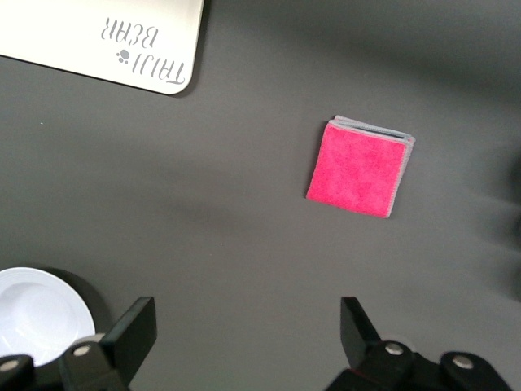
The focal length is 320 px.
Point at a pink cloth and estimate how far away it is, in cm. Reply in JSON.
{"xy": [360, 170], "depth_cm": 43.9}
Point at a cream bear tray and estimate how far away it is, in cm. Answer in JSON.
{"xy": [122, 41], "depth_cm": 44.7}
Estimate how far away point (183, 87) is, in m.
0.450
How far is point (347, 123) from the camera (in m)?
0.429
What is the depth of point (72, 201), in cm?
51.6
